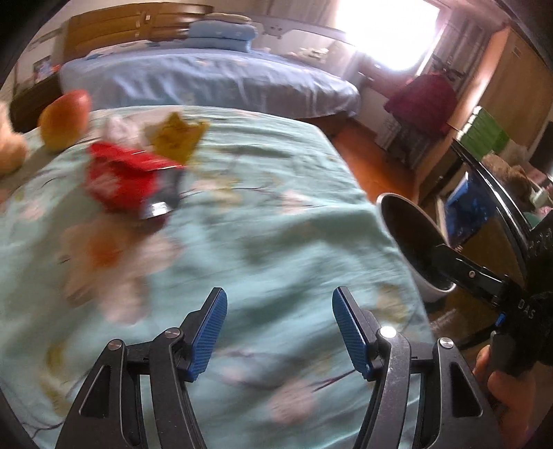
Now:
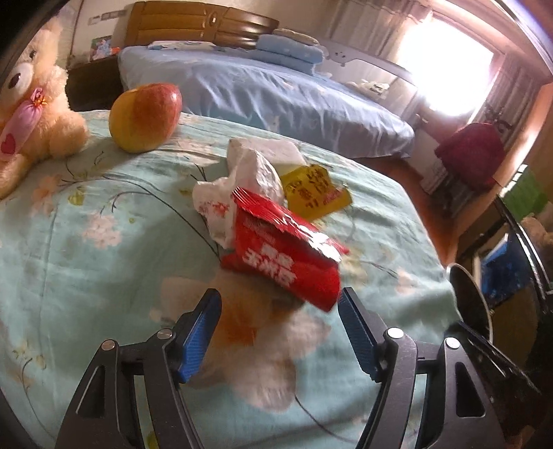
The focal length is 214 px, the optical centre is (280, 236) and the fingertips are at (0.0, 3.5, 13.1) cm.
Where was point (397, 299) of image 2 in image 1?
[279, 218]
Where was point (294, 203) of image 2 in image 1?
[160, 148]
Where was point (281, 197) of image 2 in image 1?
[138, 144]
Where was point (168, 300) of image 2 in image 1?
[65, 243]
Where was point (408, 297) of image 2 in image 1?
[294, 215]
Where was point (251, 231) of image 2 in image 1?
[96, 170]
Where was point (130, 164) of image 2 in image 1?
[55, 160]
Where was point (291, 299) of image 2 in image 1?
[150, 225]
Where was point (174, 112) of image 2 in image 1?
[83, 110]
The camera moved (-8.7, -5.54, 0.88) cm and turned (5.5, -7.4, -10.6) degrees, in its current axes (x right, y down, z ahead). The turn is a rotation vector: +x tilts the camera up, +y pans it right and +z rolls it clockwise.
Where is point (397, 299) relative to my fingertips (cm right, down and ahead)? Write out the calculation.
Match in image 1: (279, 218)
Lens distortion: too large to triangulate
Depth ≈ 17.6 cm
Right of the camera ≈ 11.3 cm
Down from the camera ≈ 6.1 cm
From the fingertips = (right, down, depth) − fingertips = (11.3, 6.1, 17.6) − (0.0, 3.5, 13.1) = (11.3, 2.6, 4.5) cm
Between the fingers? no
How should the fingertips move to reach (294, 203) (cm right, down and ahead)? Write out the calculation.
Match in image 1: (160, 148)
Lens distortion: too large to triangulate
Depth ≈ 17.6 cm
Right of the camera = (x − centre x) × depth / focal length = (294 − 280) × 17.6 / 214 = 1.2 cm
Down from the camera = (y − centre y) × depth / focal length = (203 − 236) × 17.6 / 214 = -2.7 cm
From the fingertips = (right, down, depth) − fingertips = (1.2, -2.7, 17.6) − (0.0, 3.5, 13.1) = (1.2, -6.2, 4.5) cm
Between the fingers? no
